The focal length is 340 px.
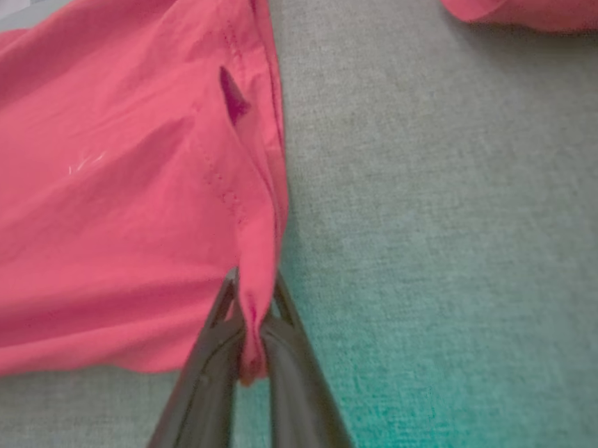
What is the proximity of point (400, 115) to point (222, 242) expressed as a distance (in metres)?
0.09

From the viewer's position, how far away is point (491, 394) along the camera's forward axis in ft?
0.32

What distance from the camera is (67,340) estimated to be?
10.7cm

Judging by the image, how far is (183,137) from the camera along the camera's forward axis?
0.463 feet

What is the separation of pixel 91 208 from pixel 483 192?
14.9 cm

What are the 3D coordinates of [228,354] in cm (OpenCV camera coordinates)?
(-1.5, 2.9, 7.3)

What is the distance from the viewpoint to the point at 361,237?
12.1cm

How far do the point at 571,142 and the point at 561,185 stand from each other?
0.064 feet

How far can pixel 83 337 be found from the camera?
0.11 m

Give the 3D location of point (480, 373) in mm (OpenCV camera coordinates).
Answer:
(51, 42, 101)

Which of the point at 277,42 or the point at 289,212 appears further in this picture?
the point at 277,42

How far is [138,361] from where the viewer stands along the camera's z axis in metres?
0.11

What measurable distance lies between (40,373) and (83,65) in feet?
0.54

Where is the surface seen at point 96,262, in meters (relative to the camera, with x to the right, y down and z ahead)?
(-0.078, 0.014, 0.122)

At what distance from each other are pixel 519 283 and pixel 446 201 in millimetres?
33

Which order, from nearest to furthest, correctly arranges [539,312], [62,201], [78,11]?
1. [539,312]
2. [62,201]
3. [78,11]

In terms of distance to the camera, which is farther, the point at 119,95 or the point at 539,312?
the point at 119,95

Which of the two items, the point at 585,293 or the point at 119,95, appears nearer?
the point at 585,293

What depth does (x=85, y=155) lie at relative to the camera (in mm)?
148

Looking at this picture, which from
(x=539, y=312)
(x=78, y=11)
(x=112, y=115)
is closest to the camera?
(x=539, y=312)

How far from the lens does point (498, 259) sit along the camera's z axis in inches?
4.50

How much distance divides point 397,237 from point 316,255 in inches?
1.08

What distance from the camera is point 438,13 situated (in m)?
0.17
